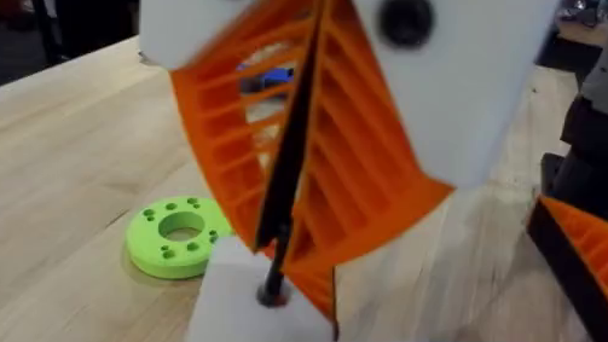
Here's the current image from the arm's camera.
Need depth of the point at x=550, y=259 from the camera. 17.4 cm
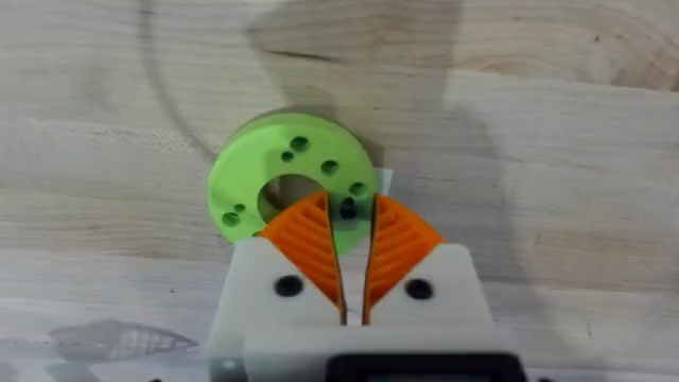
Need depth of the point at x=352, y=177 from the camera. 20.6 cm
